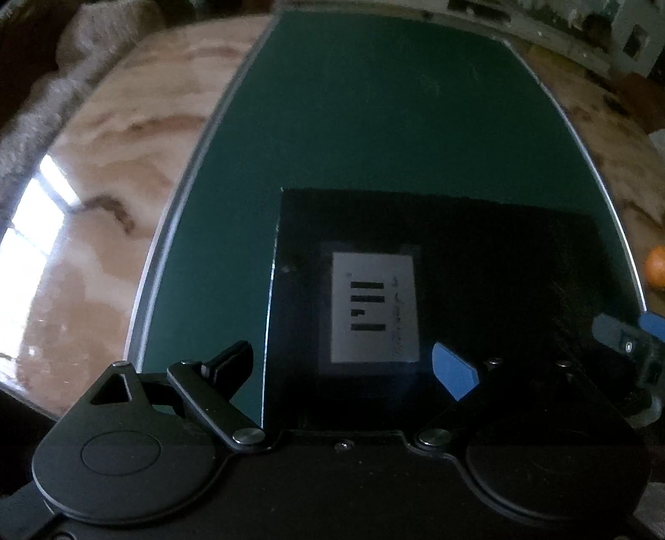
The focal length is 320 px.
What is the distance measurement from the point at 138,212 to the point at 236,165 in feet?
0.398

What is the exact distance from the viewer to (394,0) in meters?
1.275

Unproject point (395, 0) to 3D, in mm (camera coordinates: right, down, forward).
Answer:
(344, -1529, 1272)

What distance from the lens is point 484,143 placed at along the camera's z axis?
0.343 m

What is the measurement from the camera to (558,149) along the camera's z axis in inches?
14.05

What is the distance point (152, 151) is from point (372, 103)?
0.291 metres

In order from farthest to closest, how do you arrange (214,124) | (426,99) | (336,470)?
(426,99)
(214,124)
(336,470)

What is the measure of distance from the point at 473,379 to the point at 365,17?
2.412ft

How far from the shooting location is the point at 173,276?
252 mm

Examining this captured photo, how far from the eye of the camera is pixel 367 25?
19.69 inches

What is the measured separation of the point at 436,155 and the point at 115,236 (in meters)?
0.365

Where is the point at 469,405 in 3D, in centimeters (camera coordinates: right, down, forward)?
(3.5, 3.5, 7.1)

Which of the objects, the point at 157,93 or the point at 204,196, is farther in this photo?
the point at 157,93

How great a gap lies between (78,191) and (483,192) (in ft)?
1.653

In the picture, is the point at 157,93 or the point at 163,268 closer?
the point at 163,268

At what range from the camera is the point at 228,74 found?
0.418 metres

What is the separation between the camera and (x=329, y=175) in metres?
0.305

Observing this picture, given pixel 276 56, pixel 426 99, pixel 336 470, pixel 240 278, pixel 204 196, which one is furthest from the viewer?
pixel 276 56

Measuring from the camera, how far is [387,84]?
38.8 centimetres

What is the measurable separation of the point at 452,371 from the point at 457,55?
0.598 metres

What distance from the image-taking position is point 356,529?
0.038m

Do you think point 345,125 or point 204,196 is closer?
point 204,196

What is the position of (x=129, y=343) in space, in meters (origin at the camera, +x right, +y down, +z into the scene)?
(-0.171, 0.061, 0.220)
